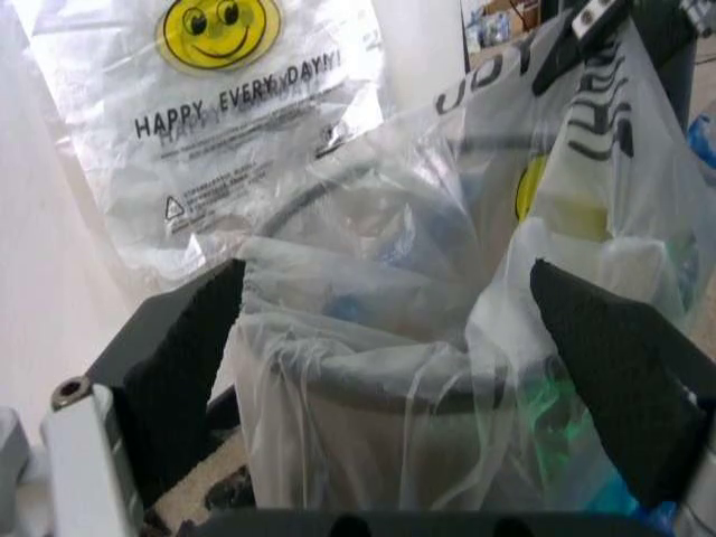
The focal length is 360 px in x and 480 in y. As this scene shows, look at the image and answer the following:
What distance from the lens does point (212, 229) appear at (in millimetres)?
384

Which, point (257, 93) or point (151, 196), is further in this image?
point (257, 93)

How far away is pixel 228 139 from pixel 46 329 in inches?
9.17

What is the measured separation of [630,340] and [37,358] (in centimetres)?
47.7

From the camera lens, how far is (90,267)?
379 mm

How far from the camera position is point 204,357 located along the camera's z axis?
3.98 inches

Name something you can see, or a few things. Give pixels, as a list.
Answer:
- bag (425, 336)

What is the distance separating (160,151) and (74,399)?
334 mm

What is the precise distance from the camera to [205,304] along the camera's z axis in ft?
0.33

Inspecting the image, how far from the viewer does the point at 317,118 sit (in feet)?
1.42

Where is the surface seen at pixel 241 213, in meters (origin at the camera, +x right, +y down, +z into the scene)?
(-0.127, -0.049, 0.403)

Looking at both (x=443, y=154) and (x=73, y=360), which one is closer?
(x=443, y=154)

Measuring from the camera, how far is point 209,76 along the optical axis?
0.38m

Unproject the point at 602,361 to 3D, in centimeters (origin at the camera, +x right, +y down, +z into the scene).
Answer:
(6.4, 1.8, 9.4)

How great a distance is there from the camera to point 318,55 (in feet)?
1.39

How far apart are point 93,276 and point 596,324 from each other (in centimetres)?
44.8

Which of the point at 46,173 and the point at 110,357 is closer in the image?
the point at 110,357

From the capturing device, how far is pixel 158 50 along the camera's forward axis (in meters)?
0.35
